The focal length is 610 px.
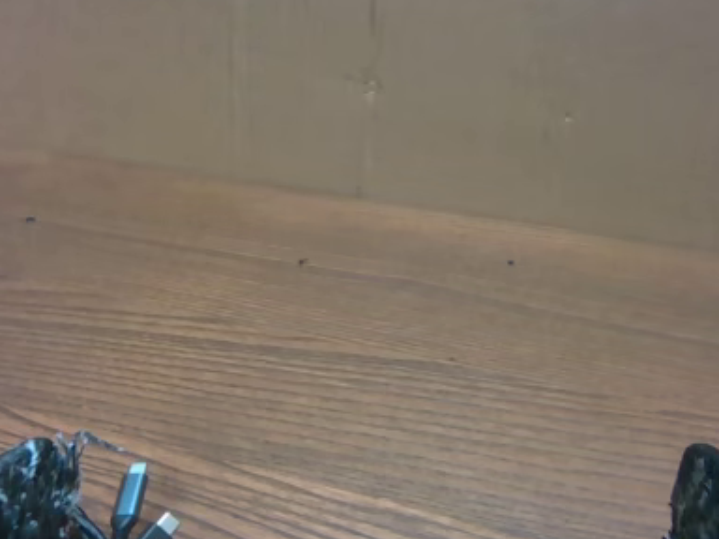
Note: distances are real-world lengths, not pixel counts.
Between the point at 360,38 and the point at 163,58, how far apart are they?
0.22 m

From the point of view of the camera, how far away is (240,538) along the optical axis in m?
0.29

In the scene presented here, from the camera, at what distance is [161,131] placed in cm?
68.2

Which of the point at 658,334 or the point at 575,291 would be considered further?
the point at 575,291

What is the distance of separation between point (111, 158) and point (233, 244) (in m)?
0.27

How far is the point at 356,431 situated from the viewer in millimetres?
351

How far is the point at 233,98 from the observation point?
64.4cm

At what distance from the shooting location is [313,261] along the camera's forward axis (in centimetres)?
52.5

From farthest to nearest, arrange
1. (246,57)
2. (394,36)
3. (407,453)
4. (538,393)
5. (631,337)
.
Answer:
(246,57) → (394,36) → (631,337) → (538,393) → (407,453)

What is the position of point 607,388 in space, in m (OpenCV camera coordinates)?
(0.161, 0.077, 0.390)

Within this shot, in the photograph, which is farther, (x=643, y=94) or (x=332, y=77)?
(x=332, y=77)

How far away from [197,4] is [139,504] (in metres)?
0.51

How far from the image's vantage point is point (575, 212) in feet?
1.97

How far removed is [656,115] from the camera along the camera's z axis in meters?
0.54

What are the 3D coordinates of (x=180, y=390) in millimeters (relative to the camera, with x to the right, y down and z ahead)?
(-108, 73, 374)

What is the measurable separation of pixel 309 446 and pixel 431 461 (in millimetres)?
67

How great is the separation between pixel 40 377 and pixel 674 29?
0.56m

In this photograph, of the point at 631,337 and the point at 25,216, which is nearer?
the point at 631,337

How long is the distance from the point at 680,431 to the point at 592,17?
0.36 metres

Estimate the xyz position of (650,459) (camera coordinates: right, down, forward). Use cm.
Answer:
(16.4, 10.7, 33.8)

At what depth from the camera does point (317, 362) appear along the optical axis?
405 mm

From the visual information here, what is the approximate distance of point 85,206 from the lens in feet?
1.97

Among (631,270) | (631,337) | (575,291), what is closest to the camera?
(631,337)
